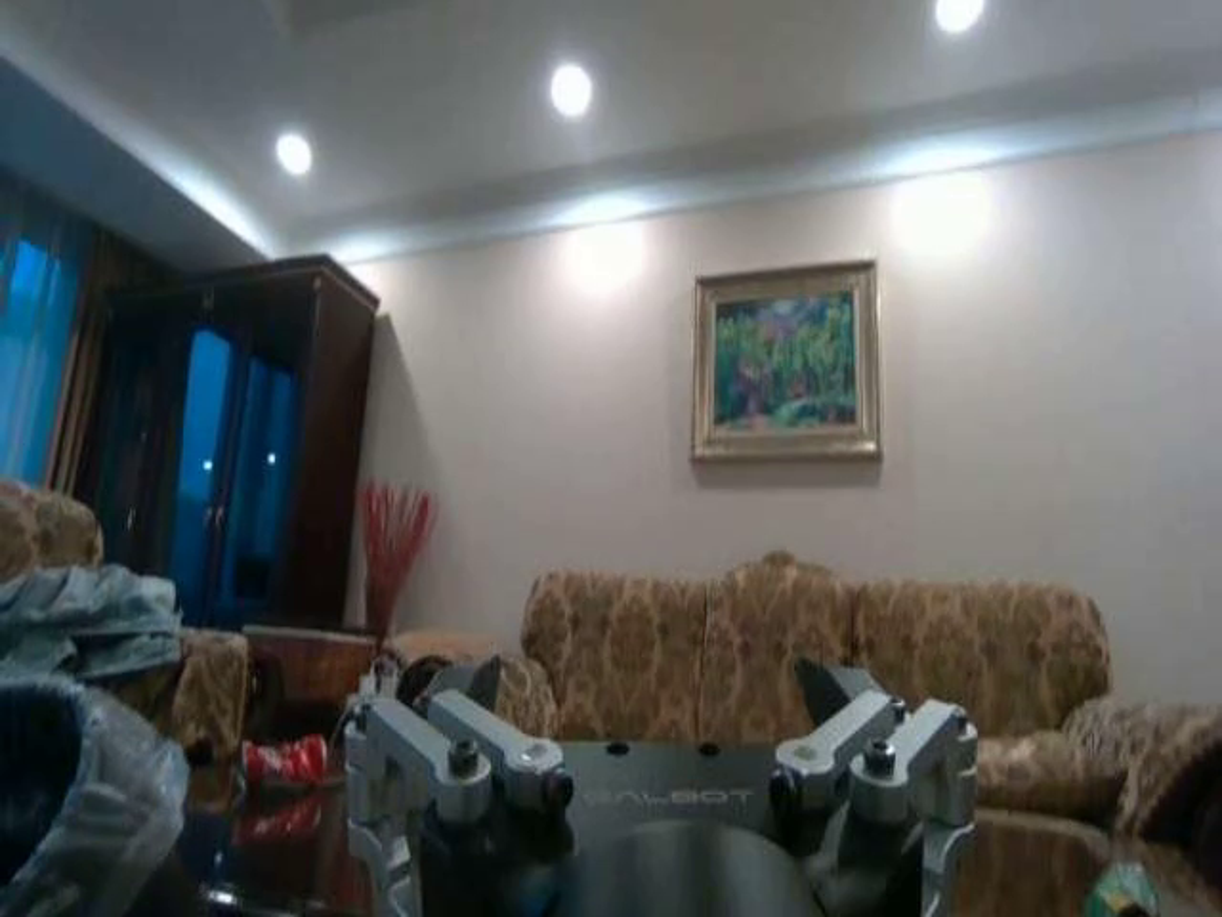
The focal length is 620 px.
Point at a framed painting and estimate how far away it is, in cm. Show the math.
Pixel: (787, 339)
Edges: (695, 361), (877, 361)
Size in the image = 877 - 695 = 182 px
Actual size ~ 74.8 cm
Depth = focal length * actual size / size in the image = 620 * 74.8 / 182 = 254.8 cm
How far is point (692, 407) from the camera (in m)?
2.727
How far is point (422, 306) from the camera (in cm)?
327.8
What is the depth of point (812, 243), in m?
2.693
